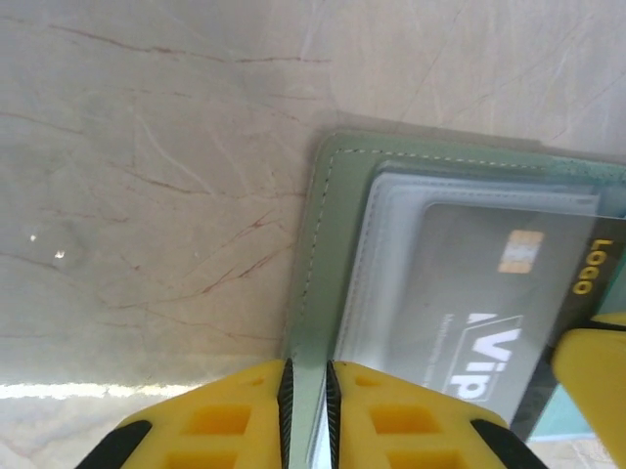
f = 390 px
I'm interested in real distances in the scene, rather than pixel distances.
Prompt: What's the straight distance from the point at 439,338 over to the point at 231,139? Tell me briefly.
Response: Straight line: 0.070 metres.

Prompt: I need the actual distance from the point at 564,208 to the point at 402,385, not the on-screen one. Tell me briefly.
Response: Roughly 0.059 metres in a straight line.

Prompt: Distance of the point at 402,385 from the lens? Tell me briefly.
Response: 0.075 metres or so.

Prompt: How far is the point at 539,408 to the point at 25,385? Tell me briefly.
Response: It comes to 0.137 metres.

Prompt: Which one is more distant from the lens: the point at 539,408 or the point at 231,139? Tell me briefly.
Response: The point at 539,408, it's more distant.

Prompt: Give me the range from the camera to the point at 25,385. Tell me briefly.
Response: Somewhere near 0.082 metres.

